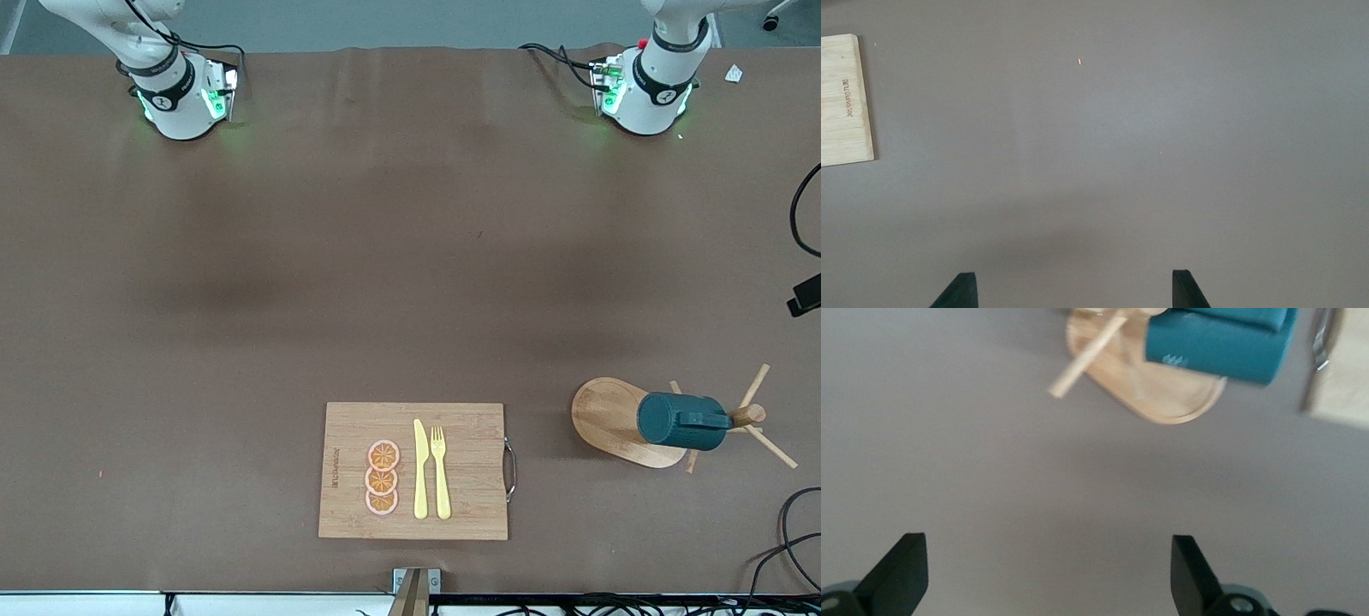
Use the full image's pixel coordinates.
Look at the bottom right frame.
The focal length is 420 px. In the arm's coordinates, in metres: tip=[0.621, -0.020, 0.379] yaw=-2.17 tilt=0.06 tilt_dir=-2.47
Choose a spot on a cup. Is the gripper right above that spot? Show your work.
Cup: pixel (1216, 326)
Where the gripper would land: (1049, 419)
Offset right in the image ≈ 0.116 m
Offset up in the image ≈ 0.099 m
Image right, in the arm's axes = (cos(yaw), sin(yaw)) = (cos(-2.17), sin(-2.17)) = (-0.564, -0.826)
Image up, in the arm's axes = (-sin(yaw), cos(yaw)) = (0.826, -0.564)
Move = offset right × image right + offset up × image up = 0.116 × (-0.564, -0.826) + 0.099 × (0.826, -0.564) = (0.016, -0.152) m
Target = tip + move = (0.621, -0.020) + (0.016, -0.152) = (0.637, -0.172) m
Distance to move = √(0.016² + (-0.152)²) = 0.153 m
Lined up (within 0.02 m)? 0.153 ≥ 0.02, so no
